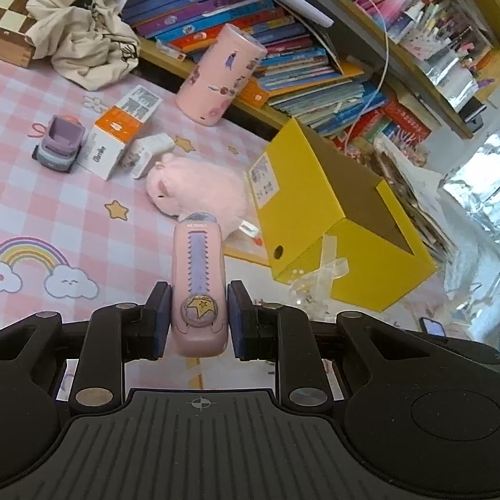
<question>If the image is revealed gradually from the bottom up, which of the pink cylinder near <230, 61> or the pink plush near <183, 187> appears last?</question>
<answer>the pink cylinder</answer>
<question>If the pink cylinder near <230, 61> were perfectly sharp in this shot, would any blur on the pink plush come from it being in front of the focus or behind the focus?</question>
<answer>in front of the focus</answer>
